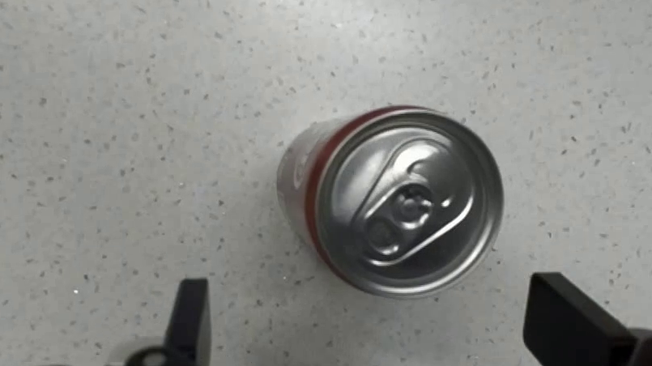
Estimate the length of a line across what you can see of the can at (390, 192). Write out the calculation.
Real size: about 5.5 cm
Edge pixels: (372, 111), (414, 296)
Size in pixels = sqrt((414 - 372)^2 + (296 - 111)^2) = 190 px
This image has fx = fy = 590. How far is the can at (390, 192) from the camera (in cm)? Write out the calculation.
Distance from the camera = focal length * real size / size in pixels = 590 * 5.5 / 190 = 17.1 cm
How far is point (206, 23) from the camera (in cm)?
26.2
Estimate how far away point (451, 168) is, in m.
0.17
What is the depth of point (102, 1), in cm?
25.8
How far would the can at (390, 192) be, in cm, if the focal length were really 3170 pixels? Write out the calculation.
Distance from the camera = focal length * real size / size in pixels = 3170 * 5.5 / 190 = 91.8 cm
